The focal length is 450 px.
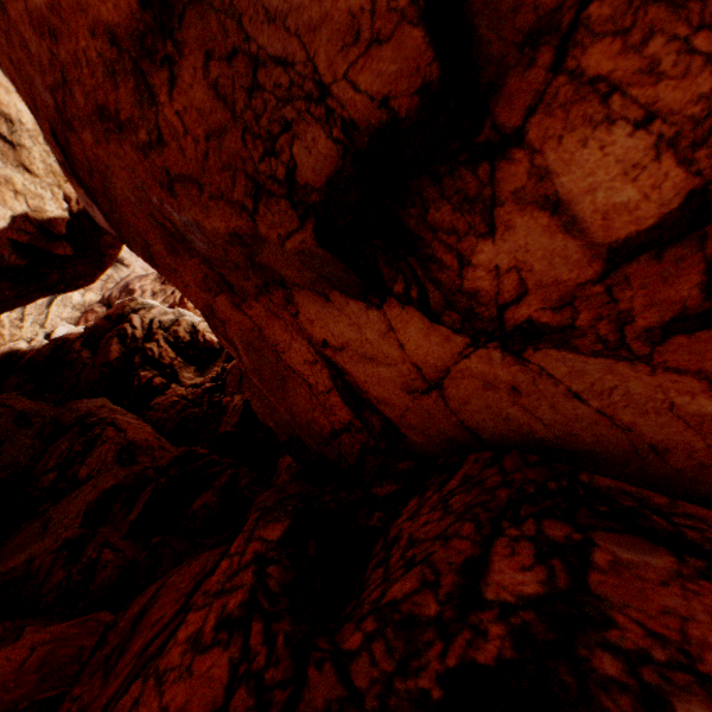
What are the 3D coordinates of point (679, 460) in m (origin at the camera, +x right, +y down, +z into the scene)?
(3.81, 1.23, 5.38)

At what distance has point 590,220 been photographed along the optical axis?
449cm

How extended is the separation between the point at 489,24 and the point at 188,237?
20.2ft

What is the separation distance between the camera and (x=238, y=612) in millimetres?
4678

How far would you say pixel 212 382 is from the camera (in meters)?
35.4

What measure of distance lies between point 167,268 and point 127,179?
2.15 m

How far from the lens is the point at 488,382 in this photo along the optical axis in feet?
21.1

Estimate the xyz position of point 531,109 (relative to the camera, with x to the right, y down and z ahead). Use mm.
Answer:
(1689, -2383, 4327)

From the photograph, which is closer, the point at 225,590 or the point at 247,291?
the point at 225,590

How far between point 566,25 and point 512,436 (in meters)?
4.92

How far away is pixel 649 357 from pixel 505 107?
3.14 metres

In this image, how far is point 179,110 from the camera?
6.39 m

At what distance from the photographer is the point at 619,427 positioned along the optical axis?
18.5 ft

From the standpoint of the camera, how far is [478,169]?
488 cm

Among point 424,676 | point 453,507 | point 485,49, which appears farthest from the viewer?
point 453,507

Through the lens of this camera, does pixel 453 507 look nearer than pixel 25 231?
Yes

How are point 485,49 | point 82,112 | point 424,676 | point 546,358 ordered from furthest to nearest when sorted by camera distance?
point 82,112, point 546,358, point 485,49, point 424,676

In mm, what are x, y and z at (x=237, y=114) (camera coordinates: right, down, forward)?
(-1603, -3251, 5929)

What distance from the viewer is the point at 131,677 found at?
5315 mm

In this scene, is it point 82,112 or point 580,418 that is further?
point 82,112

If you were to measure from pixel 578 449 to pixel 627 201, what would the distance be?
10.9 feet

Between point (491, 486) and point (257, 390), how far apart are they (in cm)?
1021

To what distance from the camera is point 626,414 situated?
218 inches
